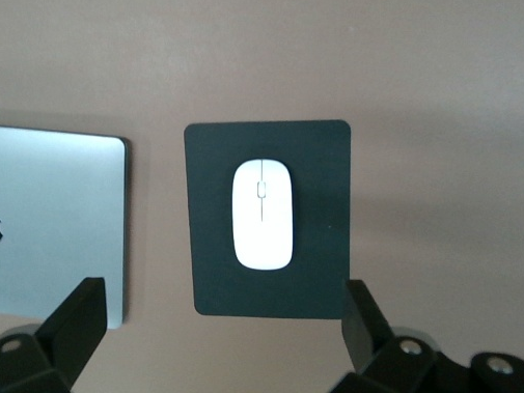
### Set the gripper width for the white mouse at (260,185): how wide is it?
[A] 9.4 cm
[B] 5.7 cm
B

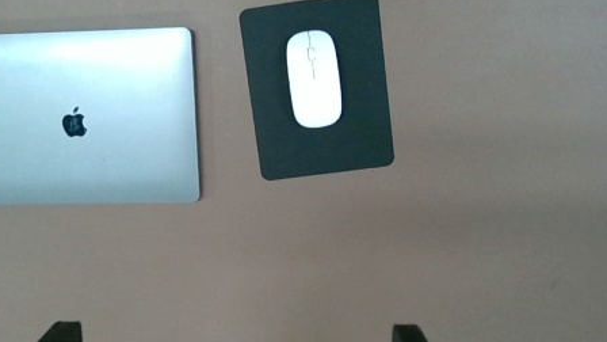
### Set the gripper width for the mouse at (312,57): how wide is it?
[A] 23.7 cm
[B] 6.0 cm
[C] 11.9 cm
B

